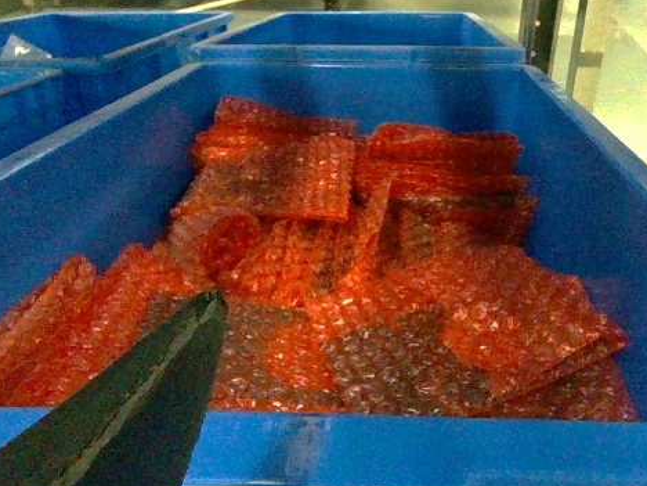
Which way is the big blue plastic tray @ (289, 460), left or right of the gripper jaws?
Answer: Should be left.
